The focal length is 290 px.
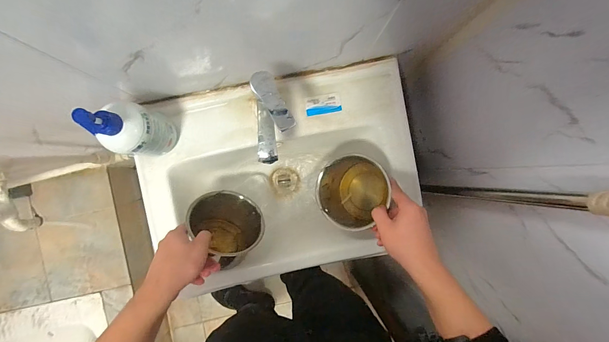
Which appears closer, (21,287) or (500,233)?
(500,233)

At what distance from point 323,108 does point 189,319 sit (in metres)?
1.210

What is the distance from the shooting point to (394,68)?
52.1cm

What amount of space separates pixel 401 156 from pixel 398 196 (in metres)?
0.116

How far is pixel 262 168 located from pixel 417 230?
1.159ft

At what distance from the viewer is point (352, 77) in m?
0.517

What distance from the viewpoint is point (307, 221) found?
604 millimetres

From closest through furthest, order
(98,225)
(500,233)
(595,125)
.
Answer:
(595,125), (500,233), (98,225)

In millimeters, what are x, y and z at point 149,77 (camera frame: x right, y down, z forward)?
(-254, -153, 467)

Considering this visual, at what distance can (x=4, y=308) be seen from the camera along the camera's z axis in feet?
3.468

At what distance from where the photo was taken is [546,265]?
39.3 centimetres

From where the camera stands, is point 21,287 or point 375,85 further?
point 21,287

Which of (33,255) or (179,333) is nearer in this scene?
(33,255)

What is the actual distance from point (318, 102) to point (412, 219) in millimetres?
261

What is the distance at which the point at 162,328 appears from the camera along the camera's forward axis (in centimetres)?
124.7

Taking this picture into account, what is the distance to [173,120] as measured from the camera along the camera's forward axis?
1.641ft

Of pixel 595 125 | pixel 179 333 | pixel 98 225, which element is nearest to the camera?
pixel 595 125

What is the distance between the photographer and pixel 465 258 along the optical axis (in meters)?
0.567

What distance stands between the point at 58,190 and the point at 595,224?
1426 mm

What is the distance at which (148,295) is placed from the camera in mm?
343

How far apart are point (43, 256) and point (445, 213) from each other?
4.484 ft

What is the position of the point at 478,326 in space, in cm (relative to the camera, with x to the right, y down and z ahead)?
(21.0, 18.8, 34.4)

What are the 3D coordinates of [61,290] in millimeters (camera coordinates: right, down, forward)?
(-895, 440, 1053)
